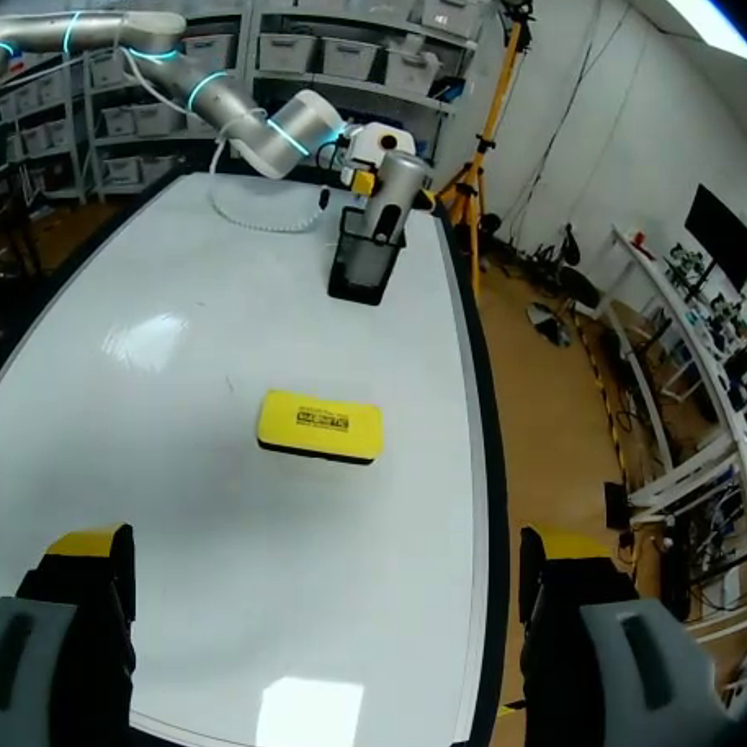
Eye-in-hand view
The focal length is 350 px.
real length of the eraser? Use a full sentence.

From one end to the other, the eraser is roughly 11.1 cm.

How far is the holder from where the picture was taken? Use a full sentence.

The z-distance from the camera to the holder is 38.8 cm.

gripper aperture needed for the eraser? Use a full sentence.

The eraser is roughly 4.9 cm across.

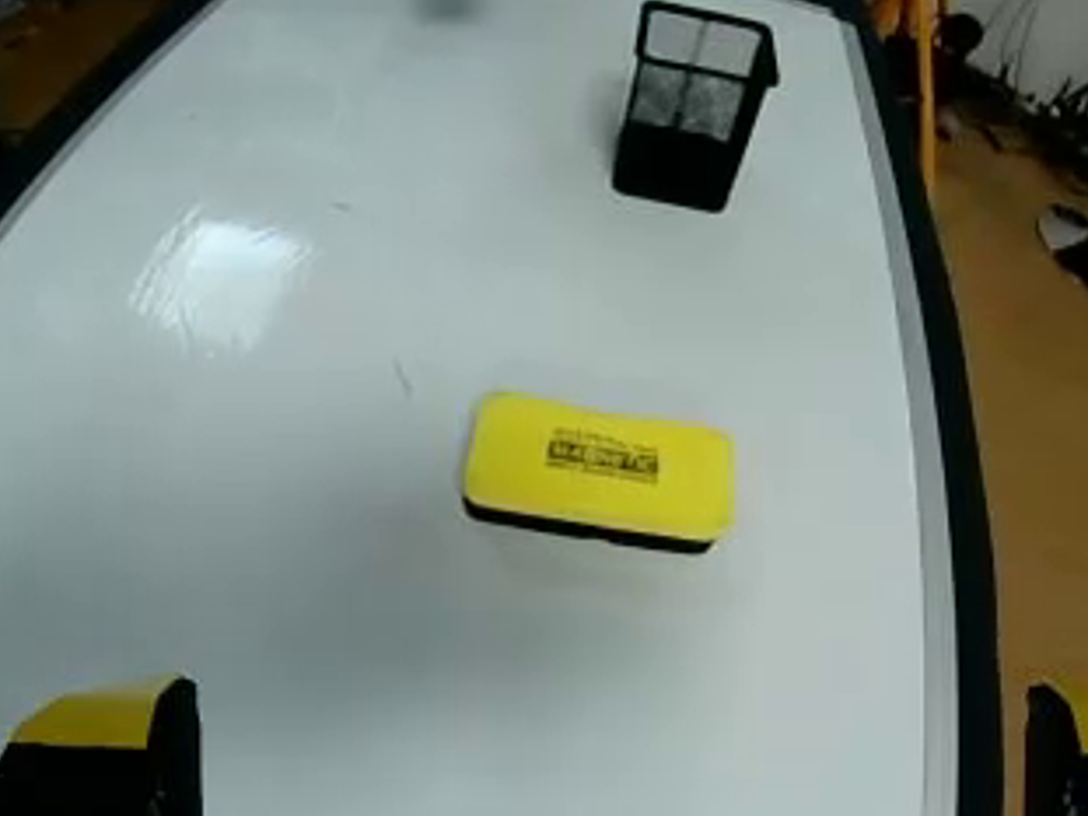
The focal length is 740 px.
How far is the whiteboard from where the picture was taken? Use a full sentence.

The z-distance from the camera to the whiteboard is 32.2 cm.

